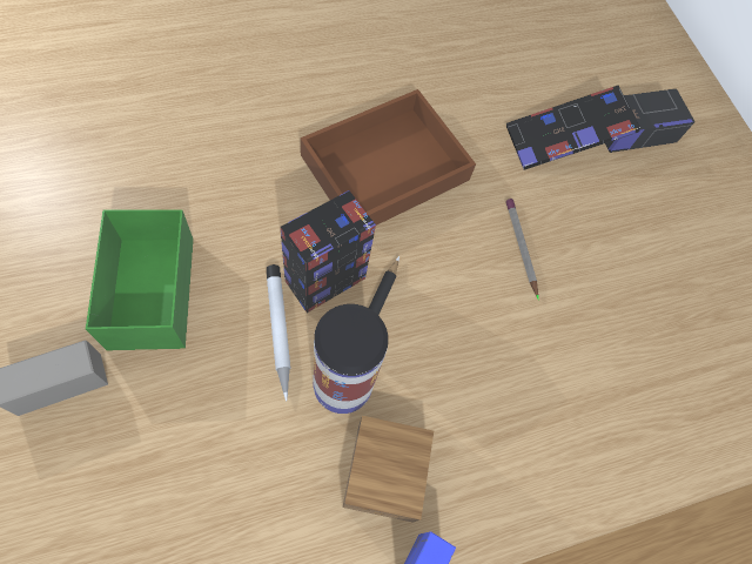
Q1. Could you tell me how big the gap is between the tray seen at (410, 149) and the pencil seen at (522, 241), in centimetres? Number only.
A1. 4.6

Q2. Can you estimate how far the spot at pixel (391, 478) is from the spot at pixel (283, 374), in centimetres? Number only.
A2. 13.2

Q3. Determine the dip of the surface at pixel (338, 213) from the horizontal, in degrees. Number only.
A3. 0

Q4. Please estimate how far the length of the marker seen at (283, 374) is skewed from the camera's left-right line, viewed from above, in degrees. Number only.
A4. 81

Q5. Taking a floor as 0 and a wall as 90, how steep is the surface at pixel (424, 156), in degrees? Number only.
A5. 0

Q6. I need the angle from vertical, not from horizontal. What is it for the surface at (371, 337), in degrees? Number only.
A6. 90

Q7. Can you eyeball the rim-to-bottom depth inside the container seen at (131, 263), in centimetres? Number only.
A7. 5.4

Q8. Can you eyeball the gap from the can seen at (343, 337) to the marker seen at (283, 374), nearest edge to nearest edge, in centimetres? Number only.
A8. 2.1

